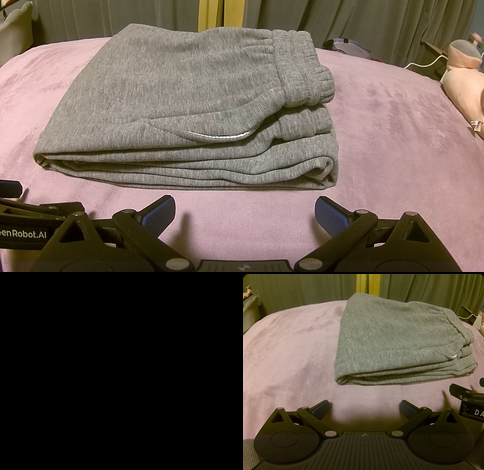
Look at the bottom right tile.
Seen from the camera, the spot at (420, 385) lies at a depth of 18 centimeters.
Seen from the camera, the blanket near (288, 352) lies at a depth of 22 centimeters.
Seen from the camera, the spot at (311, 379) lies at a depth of 18 centimeters.
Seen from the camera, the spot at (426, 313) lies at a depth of 24 centimeters.
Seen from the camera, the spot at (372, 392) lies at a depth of 17 centimeters.
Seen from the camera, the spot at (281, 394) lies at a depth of 16 centimeters.
